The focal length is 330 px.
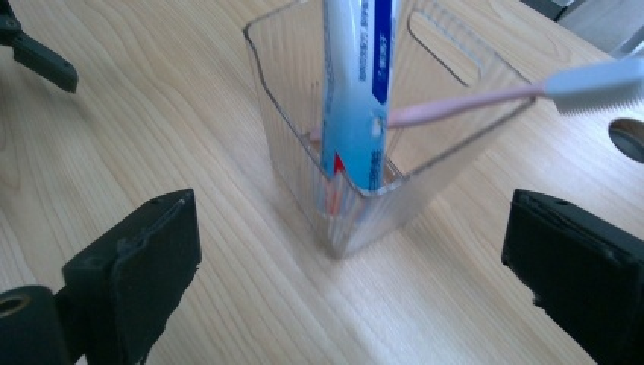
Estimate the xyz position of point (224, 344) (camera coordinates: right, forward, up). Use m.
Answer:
(-0.056, 0.188, -0.093)

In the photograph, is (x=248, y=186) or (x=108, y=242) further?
(x=248, y=186)

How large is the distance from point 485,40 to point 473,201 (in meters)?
0.191

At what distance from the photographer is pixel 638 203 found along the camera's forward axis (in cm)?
25.2

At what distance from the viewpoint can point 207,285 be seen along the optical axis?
0.668 ft

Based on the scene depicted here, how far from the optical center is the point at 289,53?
0.643 ft

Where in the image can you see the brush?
(486,95)

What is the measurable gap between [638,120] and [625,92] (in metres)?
0.220

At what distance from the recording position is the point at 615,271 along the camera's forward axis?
2.42 inches

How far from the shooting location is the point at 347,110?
0.558 ft

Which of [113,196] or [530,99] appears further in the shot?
[113,196]

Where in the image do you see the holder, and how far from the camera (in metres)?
(289, 98), 0.223 metres

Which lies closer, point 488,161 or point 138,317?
point 138,317

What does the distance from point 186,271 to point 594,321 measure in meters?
0.091

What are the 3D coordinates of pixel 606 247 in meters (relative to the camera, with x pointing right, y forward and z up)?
(0.056, 0.064, -0.013)

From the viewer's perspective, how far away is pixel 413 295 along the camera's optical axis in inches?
8.21

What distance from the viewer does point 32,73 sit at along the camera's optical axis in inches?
10.88

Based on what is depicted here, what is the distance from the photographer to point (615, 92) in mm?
142

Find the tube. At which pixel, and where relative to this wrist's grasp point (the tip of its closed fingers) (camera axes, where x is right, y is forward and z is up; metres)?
[357,98], offset (0.010, 0.055, 0.049)

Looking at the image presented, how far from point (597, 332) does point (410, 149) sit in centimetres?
18.9
